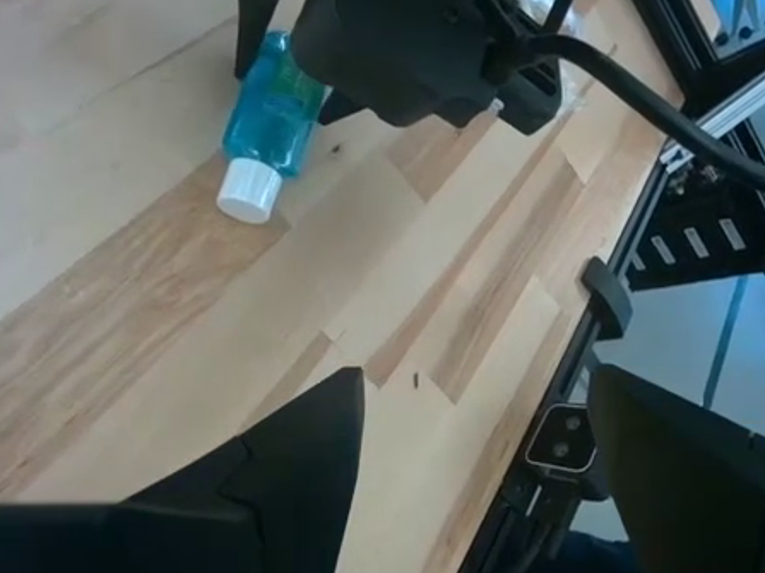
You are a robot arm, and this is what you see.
### Within 3.8 cm, is the end effector aimed at the blue bottle?
No.

### How far should I advance the hand so its fingertips are level with the blue bottle?
Around 16 cm.

